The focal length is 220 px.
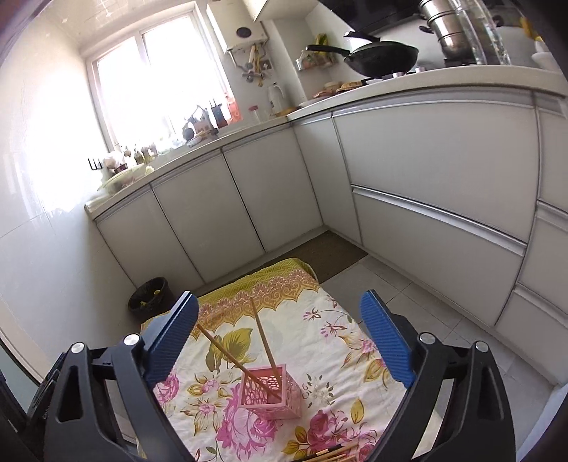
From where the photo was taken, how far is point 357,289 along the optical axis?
924mm

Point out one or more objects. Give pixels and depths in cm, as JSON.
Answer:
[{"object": "pink lattice basket", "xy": [273, 392], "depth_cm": 29.6}]

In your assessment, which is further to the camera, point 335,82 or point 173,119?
point 173,119

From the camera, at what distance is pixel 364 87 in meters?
0.50

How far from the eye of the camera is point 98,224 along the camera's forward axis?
88.2cm

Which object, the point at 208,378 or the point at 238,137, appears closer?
the point at 208,378

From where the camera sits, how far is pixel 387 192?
695 mm

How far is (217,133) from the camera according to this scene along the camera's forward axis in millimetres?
1343

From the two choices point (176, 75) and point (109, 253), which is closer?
point (109, 253)

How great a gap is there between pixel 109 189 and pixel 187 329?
138.2cm

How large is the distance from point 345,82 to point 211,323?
1.55m

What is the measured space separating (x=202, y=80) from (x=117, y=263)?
4.862ft

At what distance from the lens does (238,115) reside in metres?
1.46

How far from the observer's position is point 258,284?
2.191 ft

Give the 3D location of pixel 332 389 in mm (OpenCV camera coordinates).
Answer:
(94, 282, 321)

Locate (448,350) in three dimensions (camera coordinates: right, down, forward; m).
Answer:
(0.066, 0.045, 0.057)

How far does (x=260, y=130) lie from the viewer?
1.04 m

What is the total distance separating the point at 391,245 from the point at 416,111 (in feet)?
1.77
